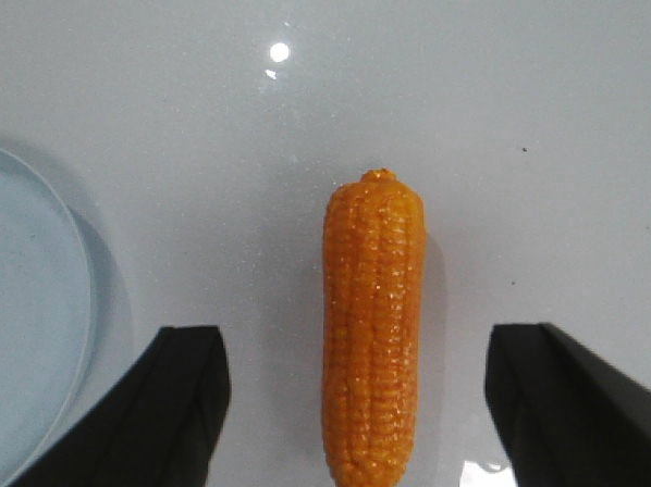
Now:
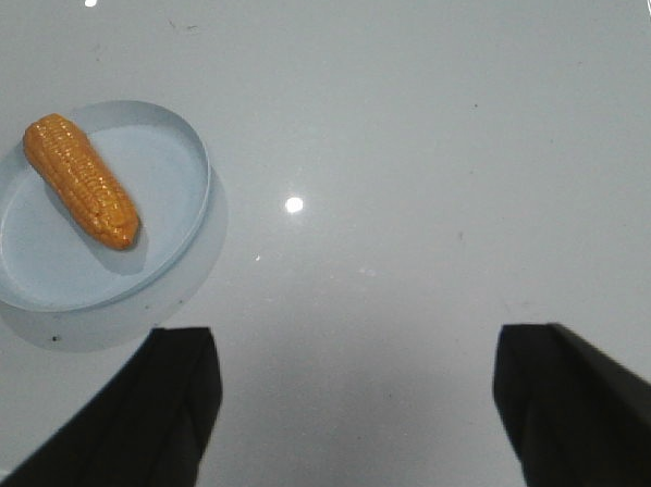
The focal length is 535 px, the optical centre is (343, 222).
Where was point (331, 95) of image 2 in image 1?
[286, 116]
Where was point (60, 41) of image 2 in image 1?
out of view
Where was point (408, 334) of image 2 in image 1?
out of view
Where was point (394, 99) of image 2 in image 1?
[389, 130]
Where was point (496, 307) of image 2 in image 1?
out of view
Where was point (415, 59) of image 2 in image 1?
[424, 47]
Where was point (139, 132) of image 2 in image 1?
out of view
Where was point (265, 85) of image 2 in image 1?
[178, 92]
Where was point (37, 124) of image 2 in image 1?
out of view
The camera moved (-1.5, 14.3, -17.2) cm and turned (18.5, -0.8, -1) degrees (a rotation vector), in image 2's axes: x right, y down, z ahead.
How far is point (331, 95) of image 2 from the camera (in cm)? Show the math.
Same point in image 1: (286, 116)
Lens distortion: small
With the camera's turn undone = (286, 116) rotated by (-18.5, 0.8, 1) degrees = (295, 290)
Shift in y = 290 - 95 = 195 px
Pixels from centre = 290 - 222 = 68 px
Depth = (focal length * move down - pixels from centre * move ahead) / shift = (535 * 14.3 - 68 * (-17.2)) / 195 = (7650.5 - (-1169.6)) / 195 = 8820.1 / 195 = 45.2 cm
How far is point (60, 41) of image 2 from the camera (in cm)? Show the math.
Same point in image 1: out of view, so can't triangulate
Depth: about 52.5 cm
